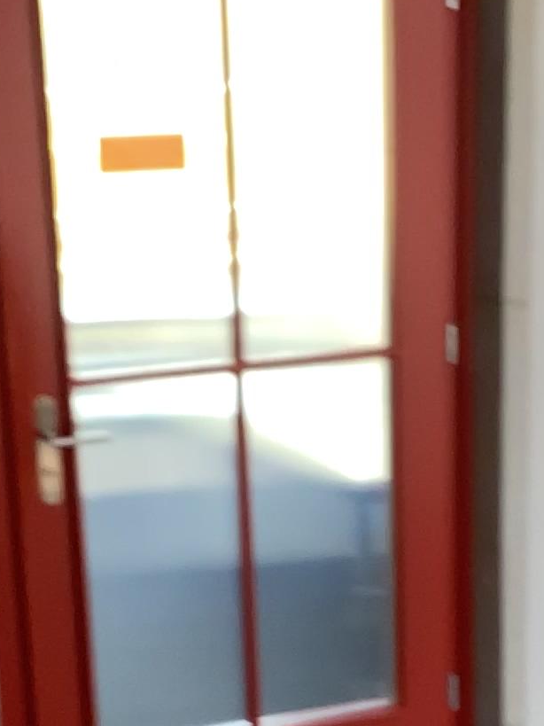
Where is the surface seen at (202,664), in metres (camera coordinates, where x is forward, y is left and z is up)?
(3.27, 0.16, -0.70)

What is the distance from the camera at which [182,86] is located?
120 inches

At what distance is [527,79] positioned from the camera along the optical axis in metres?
3.27

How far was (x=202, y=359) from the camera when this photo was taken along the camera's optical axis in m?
3.13

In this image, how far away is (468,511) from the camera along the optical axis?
11.3ft

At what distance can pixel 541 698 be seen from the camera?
11.7 ft

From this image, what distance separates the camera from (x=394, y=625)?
3472 mm

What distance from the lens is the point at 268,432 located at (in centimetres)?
319

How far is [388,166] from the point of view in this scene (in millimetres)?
3284

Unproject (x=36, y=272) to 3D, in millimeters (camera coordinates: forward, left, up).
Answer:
(2943, 483, 184)

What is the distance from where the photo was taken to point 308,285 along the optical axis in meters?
3.23

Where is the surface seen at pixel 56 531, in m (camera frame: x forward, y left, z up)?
(3.07, 0.47, -0.37)
